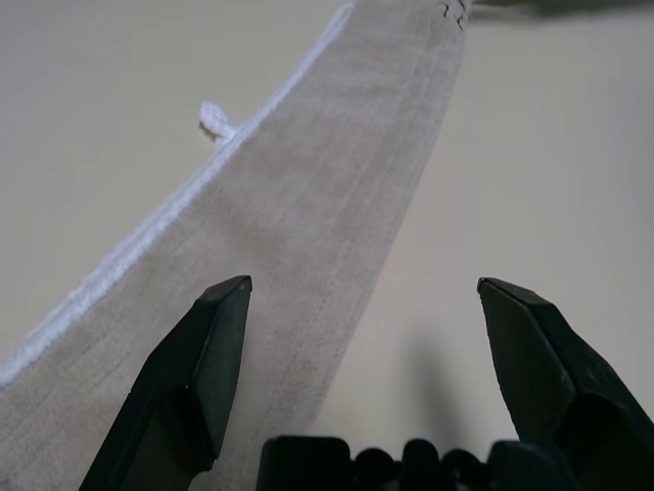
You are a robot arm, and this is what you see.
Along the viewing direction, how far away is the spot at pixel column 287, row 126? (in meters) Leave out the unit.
0.269
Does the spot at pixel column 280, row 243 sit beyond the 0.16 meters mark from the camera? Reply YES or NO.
YES
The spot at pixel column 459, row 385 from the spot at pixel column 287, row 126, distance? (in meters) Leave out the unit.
0.191
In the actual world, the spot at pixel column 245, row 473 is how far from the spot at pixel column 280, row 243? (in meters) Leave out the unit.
0.103
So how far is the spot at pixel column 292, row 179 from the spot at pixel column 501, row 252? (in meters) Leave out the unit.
0.120
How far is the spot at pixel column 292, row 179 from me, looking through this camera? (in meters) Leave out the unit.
0.237
